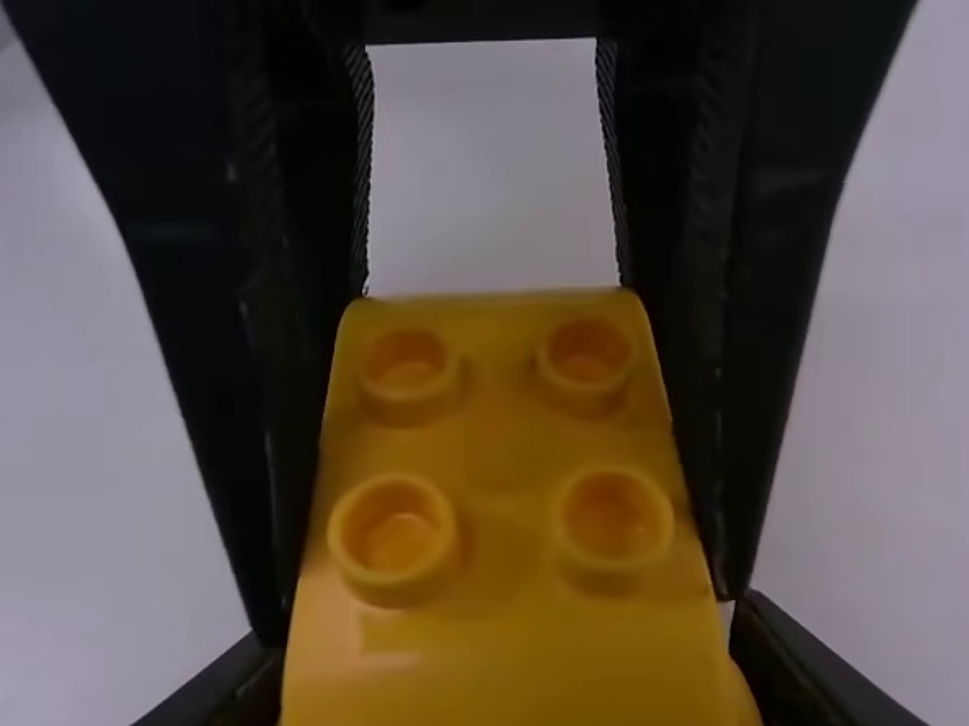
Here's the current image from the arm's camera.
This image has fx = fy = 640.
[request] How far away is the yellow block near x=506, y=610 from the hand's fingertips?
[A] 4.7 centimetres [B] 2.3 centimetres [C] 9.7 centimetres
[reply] [A]
